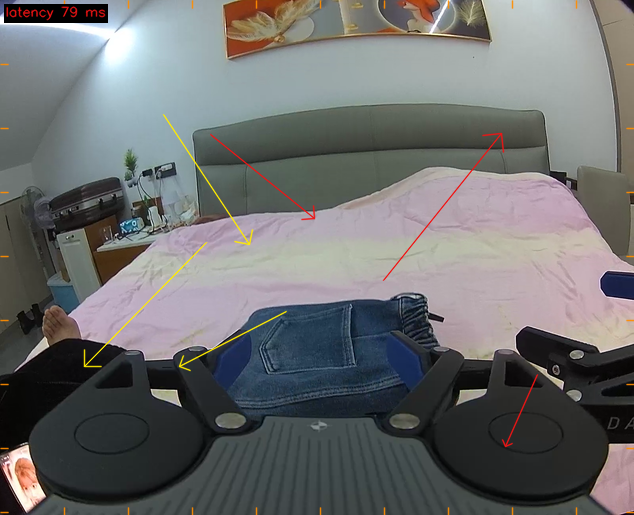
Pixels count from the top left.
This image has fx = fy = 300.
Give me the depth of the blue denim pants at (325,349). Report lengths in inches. roughly 14.6 inches
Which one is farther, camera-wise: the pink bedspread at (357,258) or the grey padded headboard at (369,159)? the grey padded headboard
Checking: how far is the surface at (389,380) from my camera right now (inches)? roughly 11.2 inches
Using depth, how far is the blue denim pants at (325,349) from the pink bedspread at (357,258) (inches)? roughly 15.7 inches
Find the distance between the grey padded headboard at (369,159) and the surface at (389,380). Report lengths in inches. roughly 44.1 inches
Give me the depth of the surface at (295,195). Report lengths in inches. roughly 50.4 inches
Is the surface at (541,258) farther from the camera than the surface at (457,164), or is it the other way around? the surface at (457,164)
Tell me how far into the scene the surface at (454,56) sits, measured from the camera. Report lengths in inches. roughly 42.9 inches
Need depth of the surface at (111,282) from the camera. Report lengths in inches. roughly 27.2 inches
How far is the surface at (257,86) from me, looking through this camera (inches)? roughly 51.1 inches
